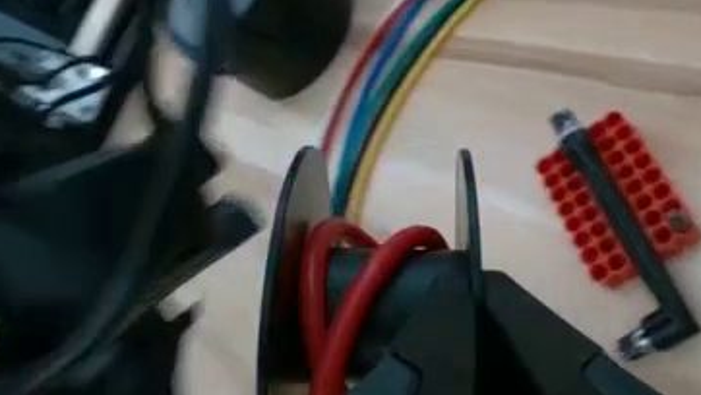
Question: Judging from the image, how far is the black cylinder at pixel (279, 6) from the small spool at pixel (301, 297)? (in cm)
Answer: 30.0 centimetres.

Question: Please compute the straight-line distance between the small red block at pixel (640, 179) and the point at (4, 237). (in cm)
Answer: 22.1 centimetres.

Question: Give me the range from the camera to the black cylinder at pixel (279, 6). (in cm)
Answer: 38.5 centimetres.

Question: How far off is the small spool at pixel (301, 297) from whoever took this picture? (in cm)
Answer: 11.8 centimetres.

